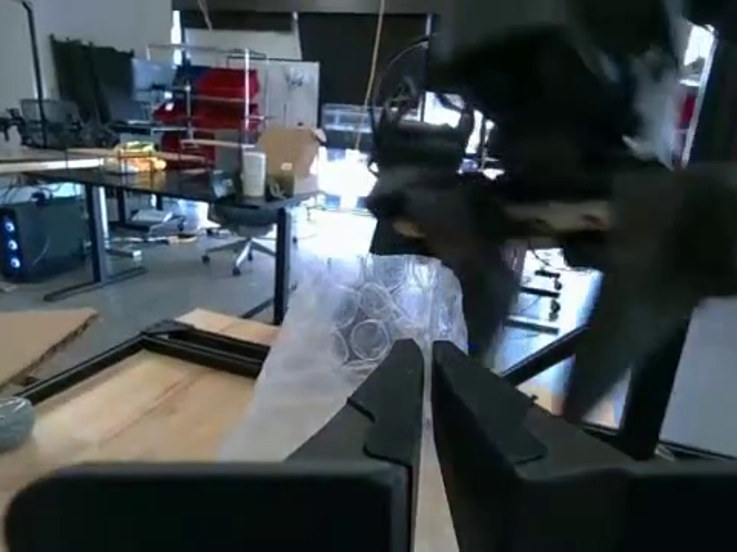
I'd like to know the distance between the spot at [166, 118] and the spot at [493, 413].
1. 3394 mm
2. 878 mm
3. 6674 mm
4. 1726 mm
1. 3394 mm

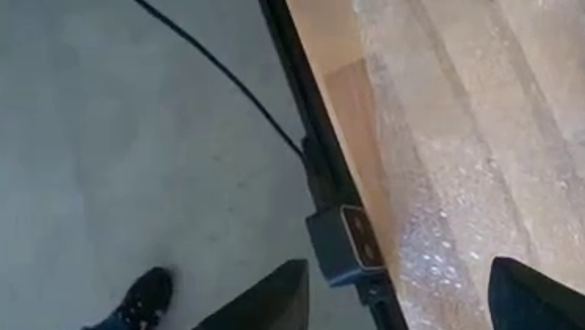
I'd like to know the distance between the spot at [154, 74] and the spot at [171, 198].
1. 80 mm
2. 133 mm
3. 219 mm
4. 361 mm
4. 361 mm

